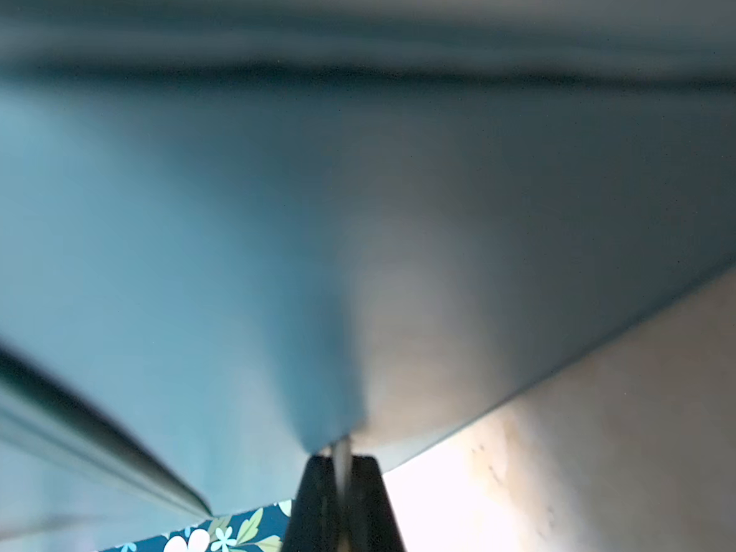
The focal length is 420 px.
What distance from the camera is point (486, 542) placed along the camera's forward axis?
0.406ft

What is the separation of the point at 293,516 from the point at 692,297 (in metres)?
0.073

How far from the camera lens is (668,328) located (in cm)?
6.7

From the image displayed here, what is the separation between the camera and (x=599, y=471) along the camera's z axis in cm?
8.3

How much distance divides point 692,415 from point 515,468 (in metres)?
0.049

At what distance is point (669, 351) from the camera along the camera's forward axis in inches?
2.65

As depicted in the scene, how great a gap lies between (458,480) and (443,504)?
1.7 centimetres

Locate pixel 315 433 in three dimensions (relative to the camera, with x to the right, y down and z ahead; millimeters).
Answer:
(-12, 32, 94)

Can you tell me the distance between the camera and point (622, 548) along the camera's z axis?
0.081 metres

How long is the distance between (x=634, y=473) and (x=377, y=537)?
0.044m

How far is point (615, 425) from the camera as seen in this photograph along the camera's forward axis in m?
0.079

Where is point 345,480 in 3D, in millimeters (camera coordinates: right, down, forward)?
(-5, 41, 94)

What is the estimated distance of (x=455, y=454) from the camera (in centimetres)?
13.5

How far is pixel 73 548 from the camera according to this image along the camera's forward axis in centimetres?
14.4

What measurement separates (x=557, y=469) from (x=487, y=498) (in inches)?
1.30

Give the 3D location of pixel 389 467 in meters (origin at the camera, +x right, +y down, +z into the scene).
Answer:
(0.006, 0.055, 0.135)

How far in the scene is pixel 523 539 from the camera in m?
0.107
